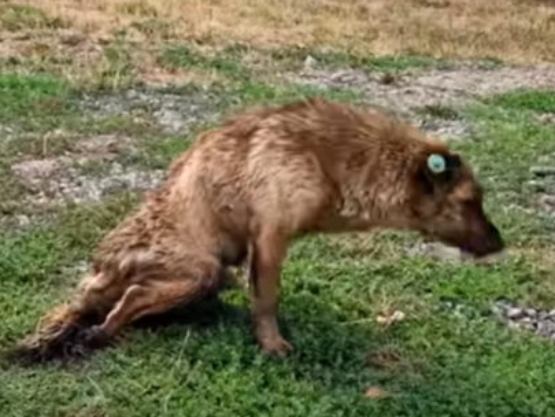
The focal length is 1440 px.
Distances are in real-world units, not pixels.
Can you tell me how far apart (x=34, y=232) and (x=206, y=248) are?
1.15m

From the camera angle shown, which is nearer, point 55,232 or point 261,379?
point 261,379

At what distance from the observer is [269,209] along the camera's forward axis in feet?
13.7

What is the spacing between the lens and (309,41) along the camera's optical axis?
31.0ft

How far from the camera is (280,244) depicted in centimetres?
421

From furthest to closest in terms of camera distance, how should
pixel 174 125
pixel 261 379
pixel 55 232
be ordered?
pixel 174 125 → pixel 55 232 → pixel 261 379

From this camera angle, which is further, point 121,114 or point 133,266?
point 121,114

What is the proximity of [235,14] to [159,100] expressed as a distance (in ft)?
9.63

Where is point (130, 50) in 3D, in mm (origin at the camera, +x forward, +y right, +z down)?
(8594, -870, -940)

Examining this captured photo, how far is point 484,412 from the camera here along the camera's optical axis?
12.9 ft

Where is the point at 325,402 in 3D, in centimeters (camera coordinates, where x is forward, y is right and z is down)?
(395, 13, 53)

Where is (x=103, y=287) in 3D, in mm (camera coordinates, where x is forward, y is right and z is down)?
(4317, -518, 235)

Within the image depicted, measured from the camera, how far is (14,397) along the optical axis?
390 cm

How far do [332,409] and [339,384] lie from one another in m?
0.19

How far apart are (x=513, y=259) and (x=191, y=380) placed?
1635mm

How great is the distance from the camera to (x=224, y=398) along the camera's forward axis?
155 inches

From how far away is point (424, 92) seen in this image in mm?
8162

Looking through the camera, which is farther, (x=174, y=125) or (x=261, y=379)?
(x=174, y=125)

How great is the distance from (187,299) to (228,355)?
0.69 feet

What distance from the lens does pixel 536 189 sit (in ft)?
20.4

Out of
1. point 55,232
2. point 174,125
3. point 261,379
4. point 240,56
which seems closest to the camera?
point 261,379

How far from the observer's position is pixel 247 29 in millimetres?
9689

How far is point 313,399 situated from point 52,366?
0.75m
